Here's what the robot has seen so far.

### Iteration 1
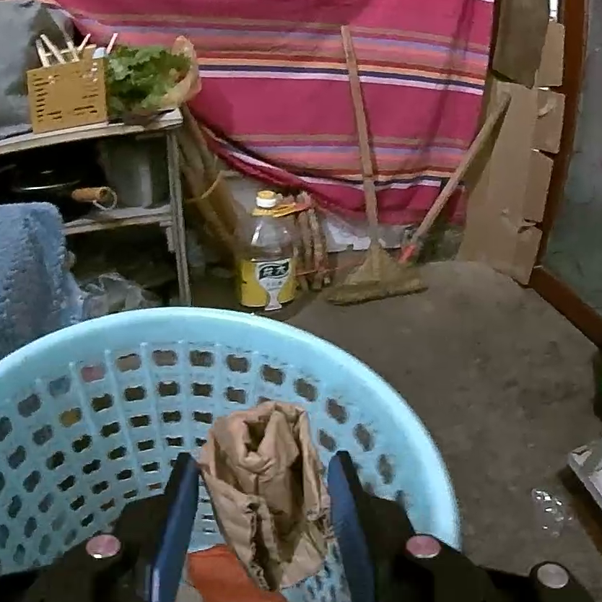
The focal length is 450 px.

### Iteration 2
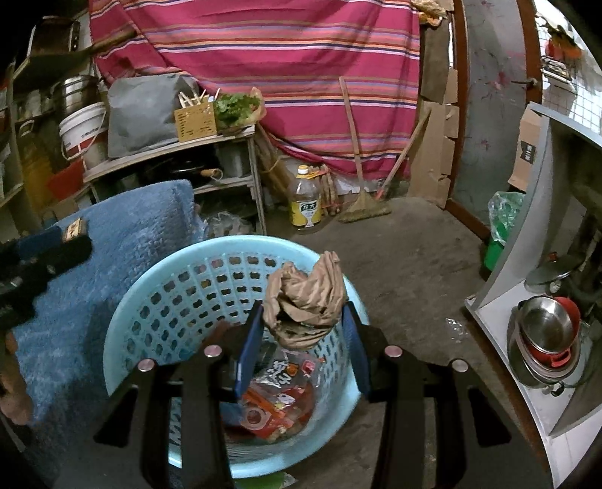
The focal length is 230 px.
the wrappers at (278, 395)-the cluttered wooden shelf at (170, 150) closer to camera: The wrappers
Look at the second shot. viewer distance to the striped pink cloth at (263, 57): 32.8in
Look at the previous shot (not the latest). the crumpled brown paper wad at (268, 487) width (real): 1.2in
